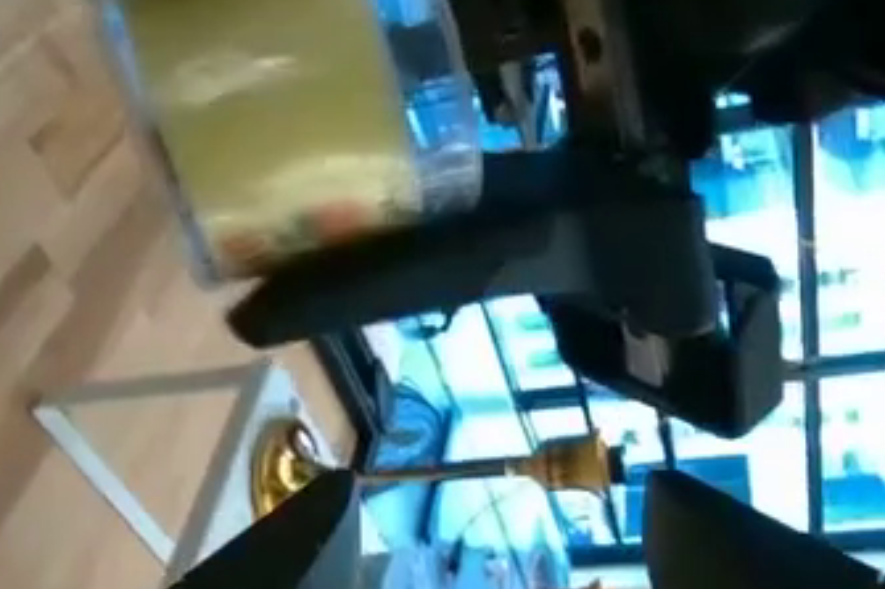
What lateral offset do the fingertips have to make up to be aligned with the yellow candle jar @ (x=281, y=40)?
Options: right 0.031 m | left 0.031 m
left 0.031 m
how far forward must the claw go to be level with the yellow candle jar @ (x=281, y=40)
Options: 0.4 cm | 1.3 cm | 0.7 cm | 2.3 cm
2.3 cm
